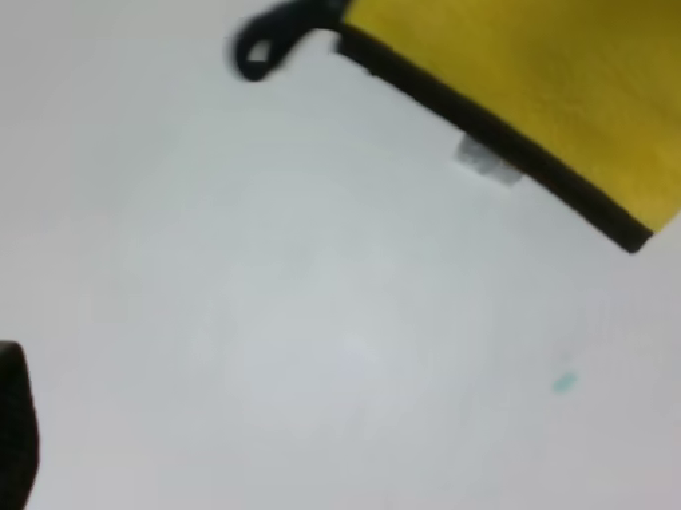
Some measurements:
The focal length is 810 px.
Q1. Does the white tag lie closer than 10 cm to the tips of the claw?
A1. No.

